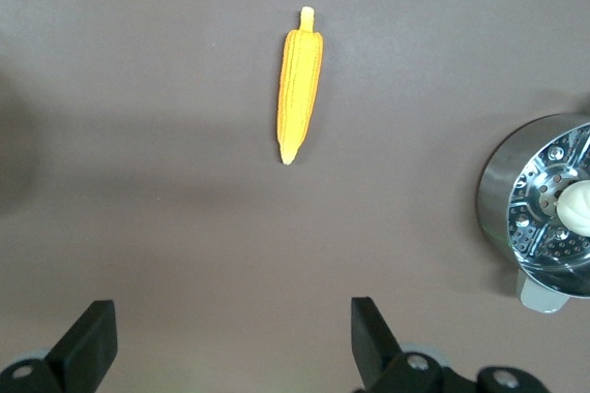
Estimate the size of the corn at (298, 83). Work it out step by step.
True size ≈ 20.9 cm
Endpoints: (288, 164), (308, 8)
Size in pixels = sqrt((308 - 288)^2 + (164 - 8)^2) = 157 px
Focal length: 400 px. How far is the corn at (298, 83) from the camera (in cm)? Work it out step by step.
Distance from the camera = focal length * true size / size in pixels = 400 * 20.9 / 157 = 53.2 cm
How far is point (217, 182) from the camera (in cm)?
59.3
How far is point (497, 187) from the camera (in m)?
0.54
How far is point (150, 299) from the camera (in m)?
0.64
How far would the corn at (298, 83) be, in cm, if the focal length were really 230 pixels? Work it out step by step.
Distance from the camera = focal length * true size / size in pixels = 230 * 20.9 / 157 = 30.6 cm
